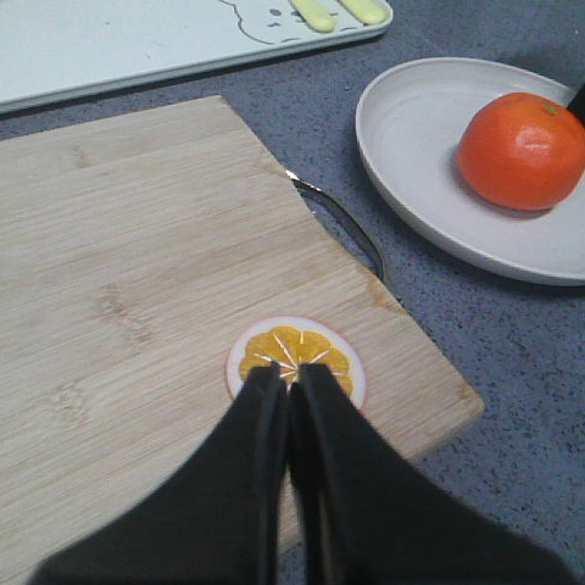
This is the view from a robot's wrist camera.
> Check this for me: is the orange at [524, 149] narrower than 5 centimetres?
No
> Direction check: does moving the cutting board at [85, 265] to the orange at [524, 149] mean going left or right in the image?
Right
> Against the orange at [524, 149], is the cutting board at [85, 265] down or up in the picture?
Down
